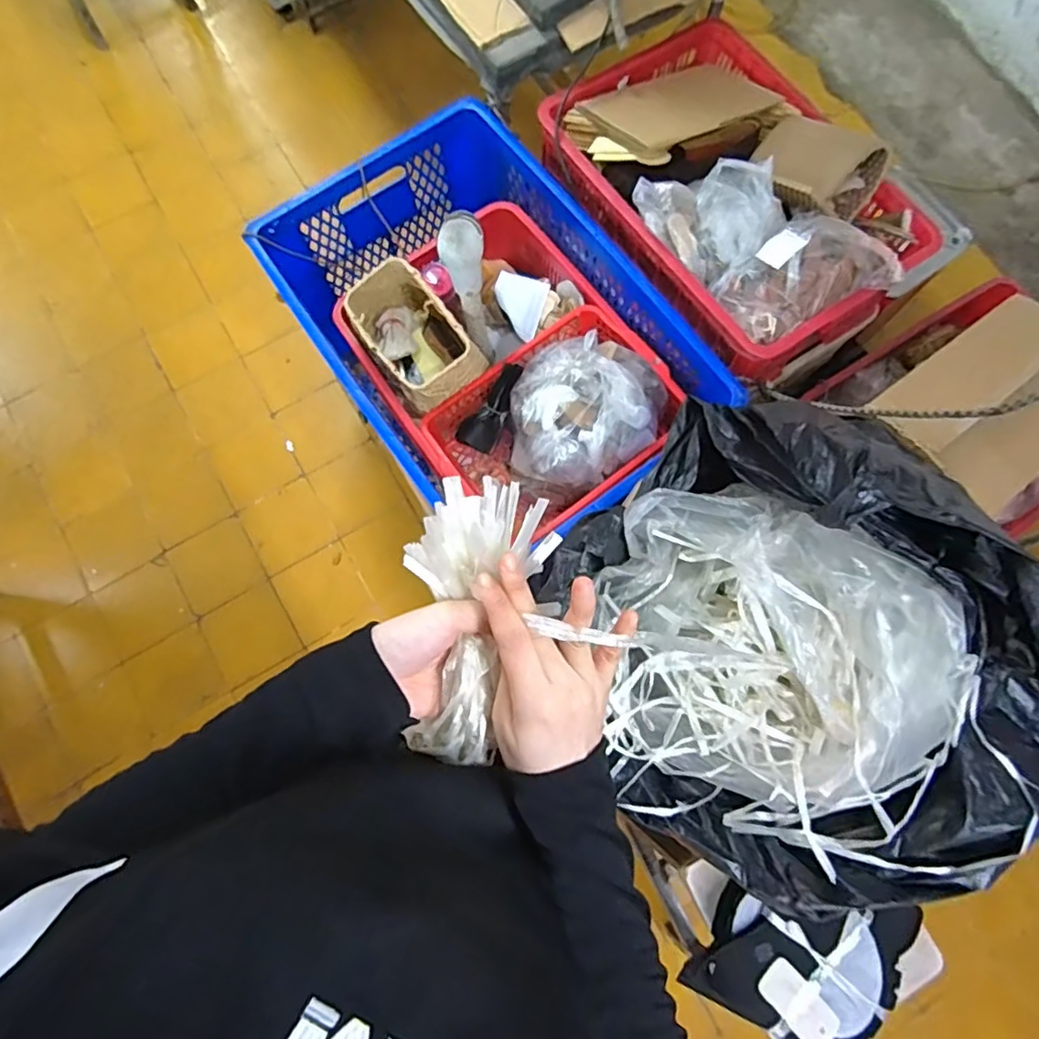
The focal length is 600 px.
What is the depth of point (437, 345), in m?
1.015
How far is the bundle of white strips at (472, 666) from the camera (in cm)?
37.3
